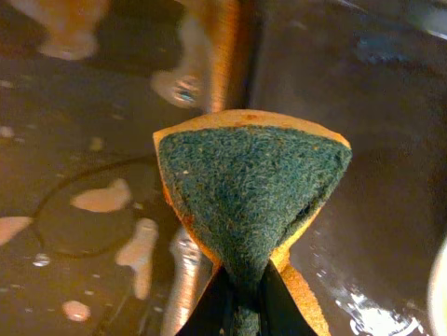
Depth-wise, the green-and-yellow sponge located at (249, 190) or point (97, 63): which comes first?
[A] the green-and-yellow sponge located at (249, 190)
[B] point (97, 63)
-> A
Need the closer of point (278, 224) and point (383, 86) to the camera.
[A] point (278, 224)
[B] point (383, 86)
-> A
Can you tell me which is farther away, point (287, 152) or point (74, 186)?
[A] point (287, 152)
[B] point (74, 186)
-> B
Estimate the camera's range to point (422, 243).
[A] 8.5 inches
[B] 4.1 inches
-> A
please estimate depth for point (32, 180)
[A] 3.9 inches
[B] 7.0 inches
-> B
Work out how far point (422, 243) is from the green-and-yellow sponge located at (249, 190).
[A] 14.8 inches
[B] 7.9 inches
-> B
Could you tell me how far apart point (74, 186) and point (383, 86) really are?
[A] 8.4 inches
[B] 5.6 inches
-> A
